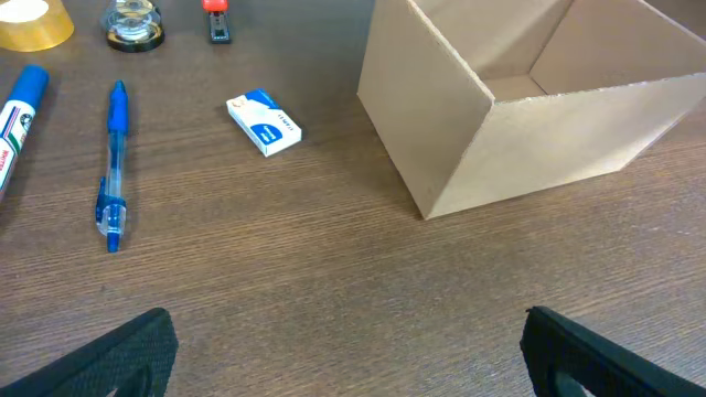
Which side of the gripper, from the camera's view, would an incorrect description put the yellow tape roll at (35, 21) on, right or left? Right
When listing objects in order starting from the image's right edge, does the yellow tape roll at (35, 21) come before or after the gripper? After
